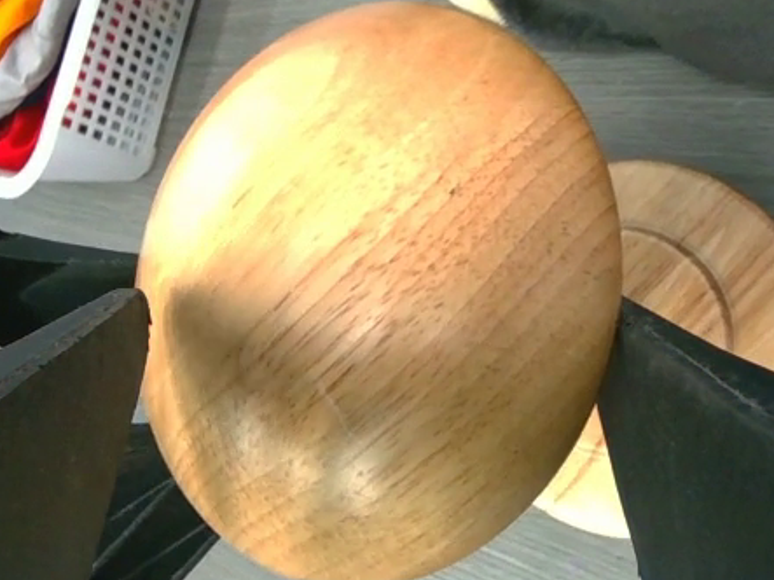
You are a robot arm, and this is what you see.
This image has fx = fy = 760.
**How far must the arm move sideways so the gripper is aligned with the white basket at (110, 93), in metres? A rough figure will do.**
Left by 0.17 metres.

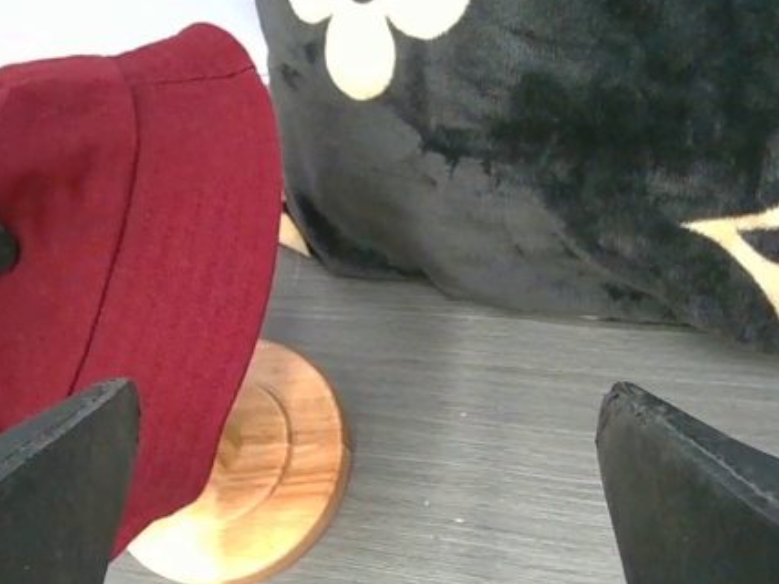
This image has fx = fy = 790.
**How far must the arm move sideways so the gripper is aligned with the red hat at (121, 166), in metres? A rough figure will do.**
Left by 0.08 metres.

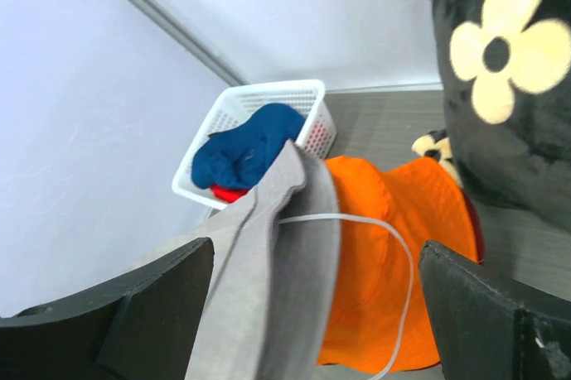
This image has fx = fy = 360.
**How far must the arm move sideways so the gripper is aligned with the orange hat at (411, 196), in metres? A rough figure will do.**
Right by 0.08 metres.

